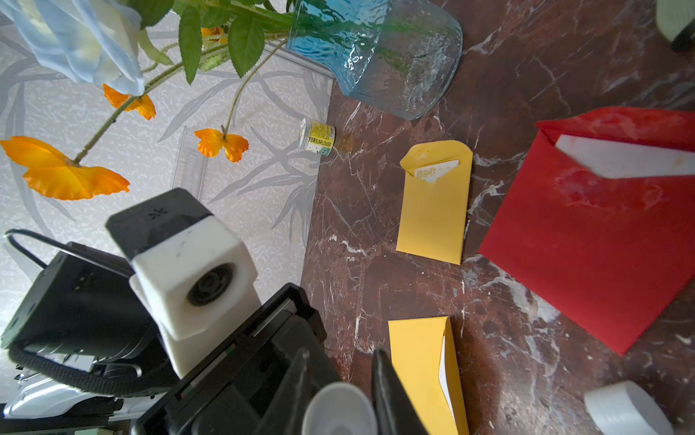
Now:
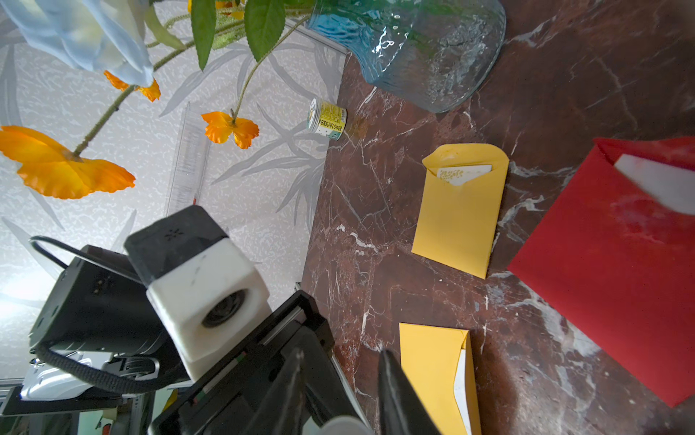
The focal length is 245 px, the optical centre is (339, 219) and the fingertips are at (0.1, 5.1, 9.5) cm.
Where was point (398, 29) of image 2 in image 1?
[365, 45]
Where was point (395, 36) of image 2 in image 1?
[363, 51]
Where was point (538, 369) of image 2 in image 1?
[511, 342]
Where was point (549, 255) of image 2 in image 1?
[511, 232]
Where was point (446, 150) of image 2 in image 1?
[418, 150]
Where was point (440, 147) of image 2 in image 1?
[413, 147]
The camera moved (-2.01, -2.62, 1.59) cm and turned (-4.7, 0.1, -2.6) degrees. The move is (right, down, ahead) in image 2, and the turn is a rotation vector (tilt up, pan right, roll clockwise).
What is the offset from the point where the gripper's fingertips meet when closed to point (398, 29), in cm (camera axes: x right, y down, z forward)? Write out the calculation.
Match in image 1: (365, 45)
Lens distortion: small
Without the rotation = (365, 45) rotated by (4.7, -0.1, 2.6) degrees = (375, 14)
Shift in x = 375 - 398 = -23 px
Pixels from centre = 375 - 339 = 36 px
Depth = (focal length · move right - pixels from centre · move ahead) / shift = (245 · (-2.01) - 36 · 1.59) / (-23) = (-492.45 - 57.24) / (-23) = -549.69 / (-23) = 23.9 cm
Right of the camera ≈ 5.8 cm
Down from the camera ≈ -17.3 cm
Offset = (right, down, depth) - fingertips = (5.8, -17.3, 23.9) - (0.1, 5.1, 9.5) = (5.7, -22.4, 14.4) cm
Is that point where the fingertips would close? no
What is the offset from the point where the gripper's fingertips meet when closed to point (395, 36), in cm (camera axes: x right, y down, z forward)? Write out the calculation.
Match in image 1: (363, 51)
Lens distortion: small
Without the rotation = (363, 51) rotated by (4.7, -0.1, 2.6) degrees = (373, 21)
Shift in x = 373 - 395 = -22 px
Pixels from centre = 373 - 339 = 34 px
Depth = (focal length · move right - pixels from centre · move ahead) / shift = (245 · (-2.01) - 34 · 1.59) / (-22) = (-492.45 - 54.06) / (-22) = -546.51 / (-22) = 24.8 cm
Right of the camera ≈ 5.7 cm
Down from the camera ≈ -17.3 cm
Offset = (right, down, depth) - fingertips = (5.7, -17.3, 24.8) - (0.1, 5.1, 9.5) = (5.6, -22.4, 15.3) cm
Is that point where the fingertips would close? no
